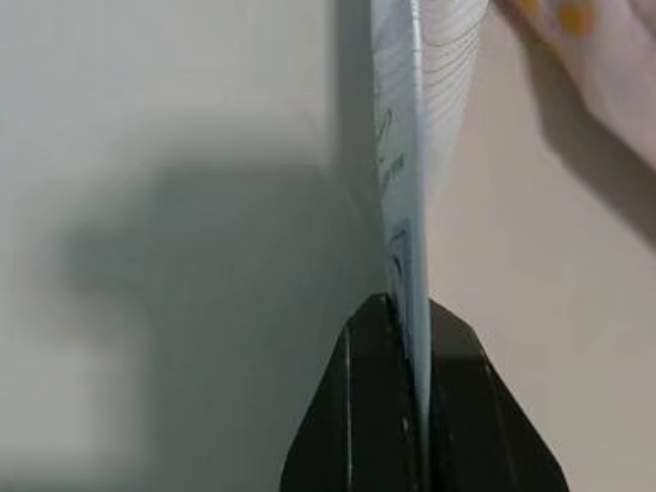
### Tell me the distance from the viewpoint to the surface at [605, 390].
5.4 inches

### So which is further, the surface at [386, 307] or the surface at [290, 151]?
The surface at [290, 151]

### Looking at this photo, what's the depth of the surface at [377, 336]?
3.3 inches

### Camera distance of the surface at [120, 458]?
5.4 inches

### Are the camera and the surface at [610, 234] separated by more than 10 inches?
No

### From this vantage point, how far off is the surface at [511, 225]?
5.7 inches

